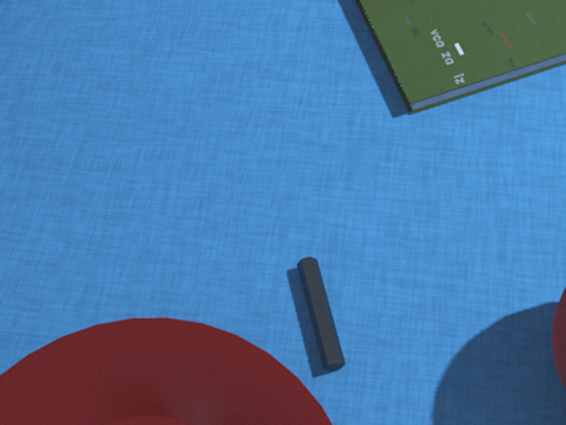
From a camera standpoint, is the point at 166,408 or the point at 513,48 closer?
the point at 166,408

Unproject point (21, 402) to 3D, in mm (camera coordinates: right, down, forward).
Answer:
(-106, 77, 333)

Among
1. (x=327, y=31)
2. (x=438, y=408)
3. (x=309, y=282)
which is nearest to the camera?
(x=438, y=408)

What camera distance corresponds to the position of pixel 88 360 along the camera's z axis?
33.7cm

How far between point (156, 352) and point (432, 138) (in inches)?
6.30

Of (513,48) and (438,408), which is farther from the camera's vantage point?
(513,48)

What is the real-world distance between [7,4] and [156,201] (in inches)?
6.32

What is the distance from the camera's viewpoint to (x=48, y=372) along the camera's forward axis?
0.336 m

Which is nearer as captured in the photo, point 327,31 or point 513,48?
point 513,48

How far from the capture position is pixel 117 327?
0.340 meters

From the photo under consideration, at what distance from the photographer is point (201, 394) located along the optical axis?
1.081 ft

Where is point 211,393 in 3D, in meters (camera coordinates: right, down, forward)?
(-0.028, 0.072, 0.328)

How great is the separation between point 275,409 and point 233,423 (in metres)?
0.019

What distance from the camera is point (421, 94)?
38.6 centimetres

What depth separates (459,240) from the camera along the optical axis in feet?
1.178

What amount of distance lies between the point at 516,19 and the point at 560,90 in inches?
1.65

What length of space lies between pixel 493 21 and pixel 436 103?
0.167 feet

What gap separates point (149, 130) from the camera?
1.329 ft

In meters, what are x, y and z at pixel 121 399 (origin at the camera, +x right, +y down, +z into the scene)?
(-0.066, 0.076, 0.334)

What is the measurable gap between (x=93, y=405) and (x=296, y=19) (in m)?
0.218

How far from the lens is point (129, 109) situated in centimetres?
41.3

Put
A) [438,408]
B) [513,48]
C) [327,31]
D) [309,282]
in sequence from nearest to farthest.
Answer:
1. [438,408]
2. [309,282]
3. [513,48]
4. [327,31]

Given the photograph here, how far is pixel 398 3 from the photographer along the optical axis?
16.28 inches
